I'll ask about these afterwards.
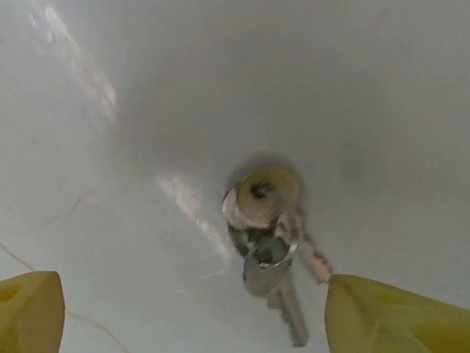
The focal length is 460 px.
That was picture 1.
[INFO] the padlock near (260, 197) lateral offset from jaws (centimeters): 1.7 right
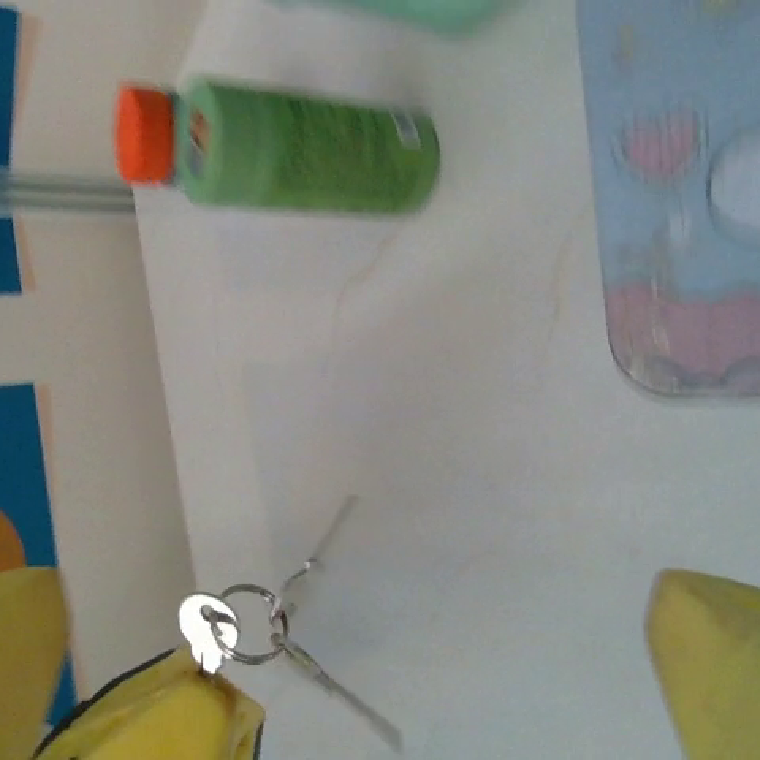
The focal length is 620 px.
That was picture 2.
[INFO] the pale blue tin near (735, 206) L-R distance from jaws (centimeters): 6.6 right
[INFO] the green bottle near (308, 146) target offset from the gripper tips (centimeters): 2.1 left, 4.4 up, 19.4 forward
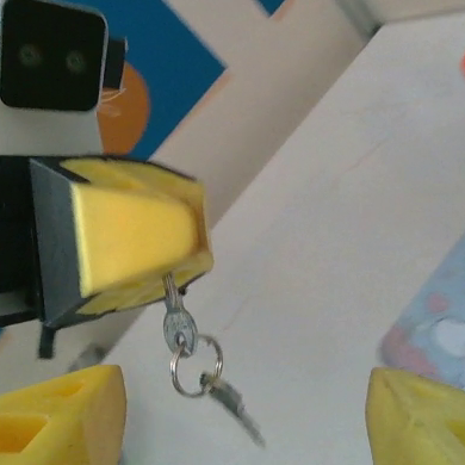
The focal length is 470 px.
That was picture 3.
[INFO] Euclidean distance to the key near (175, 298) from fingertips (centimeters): 6.2
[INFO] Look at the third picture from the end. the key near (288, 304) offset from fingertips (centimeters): 2.7 right, 3.2 down, 2.7 forward
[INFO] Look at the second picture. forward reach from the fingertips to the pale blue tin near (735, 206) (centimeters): 4.4
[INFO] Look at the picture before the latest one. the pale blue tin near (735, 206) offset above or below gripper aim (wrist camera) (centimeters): 5.1 up
